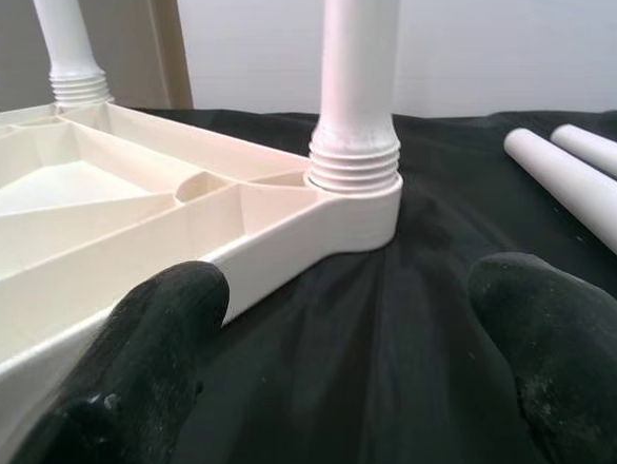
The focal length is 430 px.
- Using depth, how far is pixel (391, 290) from pixel (281, 248)?
- 5.6 centimetres.
- Between pixel (246, 290) and pixel (396, 166), how far is it?
- 10.1 centimetres.
- Which has more distance from the camera: pixel (508, 204) or pixel (285, 226)?
- Pixel (508, 204).
- For the log: distance between pixel (458, 427) and pixel (285, 226)?
- 10.2 centimetres.
- So how far away from us is pixel (458, 427) in this picture?
- 13.3 centimetres.
- how far away is pixel (396, 166) from the camera in this shot
- 22.0 centimetres.
- What distance is pixel (246, 290) from the camera at?
- 18.2 centimetres.
